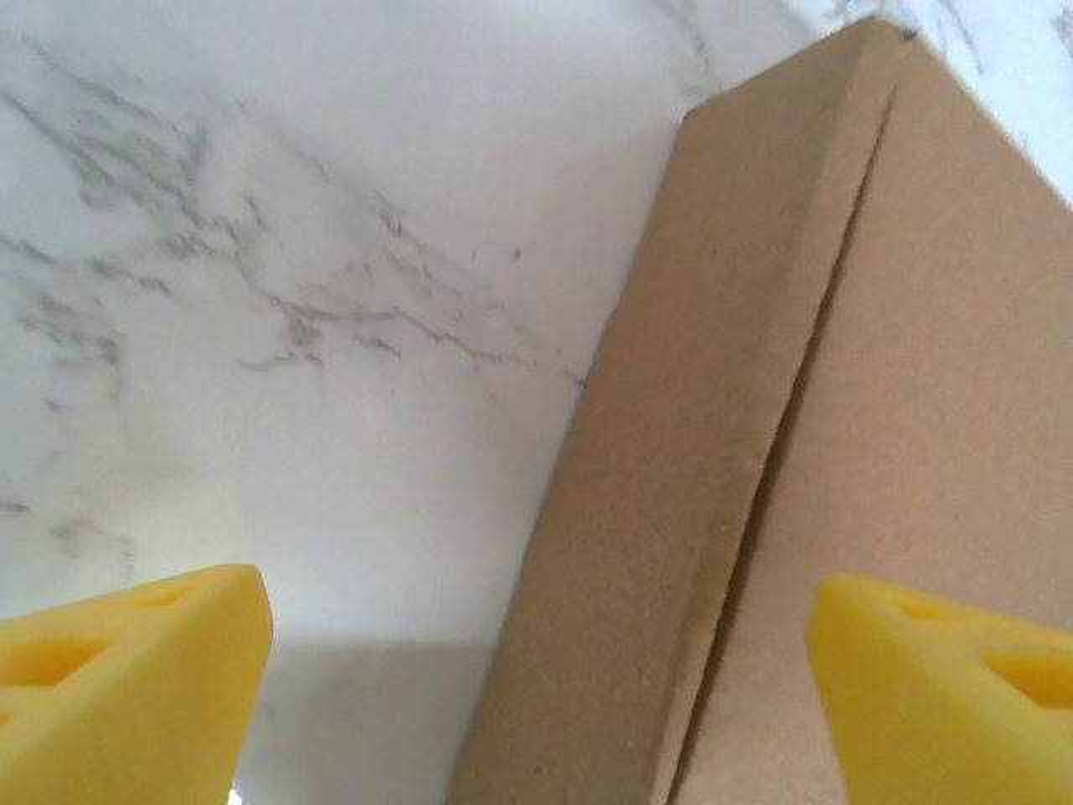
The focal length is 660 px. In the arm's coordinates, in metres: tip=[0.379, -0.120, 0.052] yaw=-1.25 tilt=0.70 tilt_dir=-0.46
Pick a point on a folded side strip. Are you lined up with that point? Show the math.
Folded side strip: at (671, 503)
Where the gripper would land, going straight down: (438, 540)
Gap right in the picture ≈ 0.026 m
Gap up in the picture ≈ 0.011 m
Picture right, in the arm's axes = (cos(yaw), sin(yaw)) = (cos(-1.25), sin(-1.25)) = (0.315, -0.949)
Picture up, in the arm's axes = (-sin(yaw), cos(yaw)) = (0.949, 0.315)
Move = gap right × picture right + gap up × picture up = 0.026 × (0.315, -0.949) + 0.011 × (0.949, 0.315) = (0.019, -0.021) m
Goal = tip + move = (0.379, -0.120) + (0.019, -0.021) = (0.398, -0.141) m
Distance to move = √(0.019² + (-0.021)²) = 0.028 m
Lined up (within 0.02 m)? 0.028 ≥ 0.02, so no
